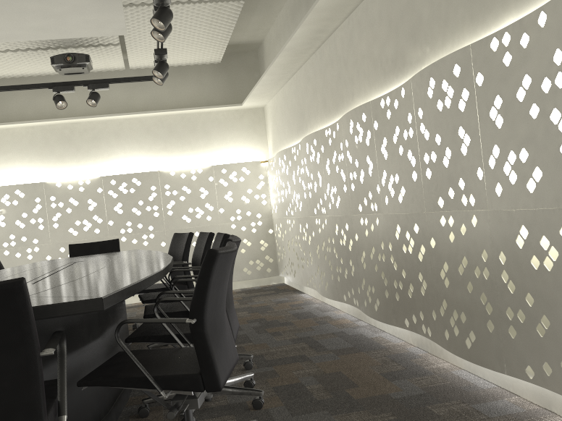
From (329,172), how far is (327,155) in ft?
0.43

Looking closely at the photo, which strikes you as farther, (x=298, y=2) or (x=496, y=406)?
(x=298, y=2)

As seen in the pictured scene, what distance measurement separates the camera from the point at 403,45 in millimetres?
3316

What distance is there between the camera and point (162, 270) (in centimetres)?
272

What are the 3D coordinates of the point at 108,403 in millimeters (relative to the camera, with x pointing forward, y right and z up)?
(2744, -737, -828)

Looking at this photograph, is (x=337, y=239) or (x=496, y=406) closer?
(x=496, y=406)

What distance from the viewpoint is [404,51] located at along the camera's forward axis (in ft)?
10.9

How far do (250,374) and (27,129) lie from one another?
4.84 meters

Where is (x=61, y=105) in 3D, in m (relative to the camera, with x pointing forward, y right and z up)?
(5.33, -1.82, 0.87)

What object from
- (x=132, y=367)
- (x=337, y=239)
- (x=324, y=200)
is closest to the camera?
(x=132, y=367)

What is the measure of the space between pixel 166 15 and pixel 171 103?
3765 millimetres

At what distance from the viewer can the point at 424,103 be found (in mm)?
2960

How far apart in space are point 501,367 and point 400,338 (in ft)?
4.29

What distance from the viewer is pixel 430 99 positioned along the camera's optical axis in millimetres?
2880

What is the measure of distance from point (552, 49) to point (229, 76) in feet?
18.1

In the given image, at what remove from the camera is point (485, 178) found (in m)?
2.50

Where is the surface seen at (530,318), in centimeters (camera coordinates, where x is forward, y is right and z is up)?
(231, 90, -39)

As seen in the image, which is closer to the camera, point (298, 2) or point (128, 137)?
point (298, 2)

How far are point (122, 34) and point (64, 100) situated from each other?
120 centimetres

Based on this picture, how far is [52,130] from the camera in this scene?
6895mm

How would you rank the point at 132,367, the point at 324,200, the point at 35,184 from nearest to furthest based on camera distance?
the point at 132,367 → the point at 324,200 → the point at 35,184

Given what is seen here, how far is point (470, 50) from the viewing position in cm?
251

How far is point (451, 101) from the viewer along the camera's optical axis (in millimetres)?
2694
